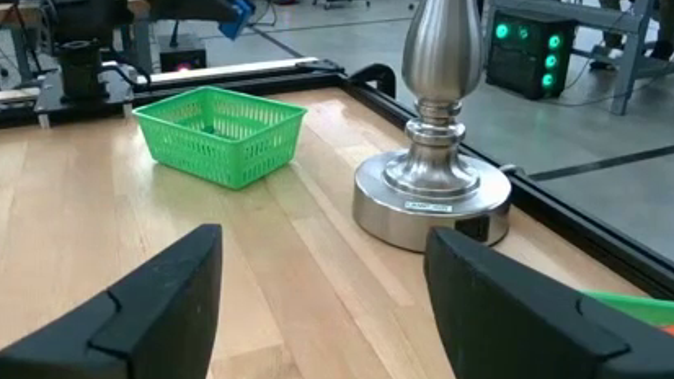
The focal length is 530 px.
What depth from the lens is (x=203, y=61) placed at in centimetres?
246.7

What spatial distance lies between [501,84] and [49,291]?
330.0 cm

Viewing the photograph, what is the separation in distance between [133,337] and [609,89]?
12.401 feet

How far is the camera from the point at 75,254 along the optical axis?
15.57 inches

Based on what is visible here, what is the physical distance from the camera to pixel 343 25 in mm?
4049

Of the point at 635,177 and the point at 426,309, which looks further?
the point at 635,177

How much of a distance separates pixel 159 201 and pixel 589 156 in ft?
7.953

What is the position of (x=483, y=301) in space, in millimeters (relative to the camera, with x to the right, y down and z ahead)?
(22, 17, 86)

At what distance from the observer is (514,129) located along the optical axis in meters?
2.792

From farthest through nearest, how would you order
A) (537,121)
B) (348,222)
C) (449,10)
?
(537,121), (348,222), (449,10)

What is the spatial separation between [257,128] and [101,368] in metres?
0.532

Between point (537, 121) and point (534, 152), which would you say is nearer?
point (534, 152)

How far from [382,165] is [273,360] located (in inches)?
8.19

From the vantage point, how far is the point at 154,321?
0.216 ft

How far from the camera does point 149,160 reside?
553mm

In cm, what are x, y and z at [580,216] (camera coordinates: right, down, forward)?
(18.5, 2.0, 42.8)

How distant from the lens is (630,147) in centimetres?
261.2

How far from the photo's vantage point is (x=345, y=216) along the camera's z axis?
45.6 cm

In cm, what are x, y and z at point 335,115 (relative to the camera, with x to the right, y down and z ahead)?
(-0.4, -9.6, 68.6)

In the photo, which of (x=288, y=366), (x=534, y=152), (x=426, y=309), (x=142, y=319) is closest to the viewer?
(x=142, y=319)

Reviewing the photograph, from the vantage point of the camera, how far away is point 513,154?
8.286 feet

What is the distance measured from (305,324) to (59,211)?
26.5 cm

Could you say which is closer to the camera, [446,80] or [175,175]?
[446,80]
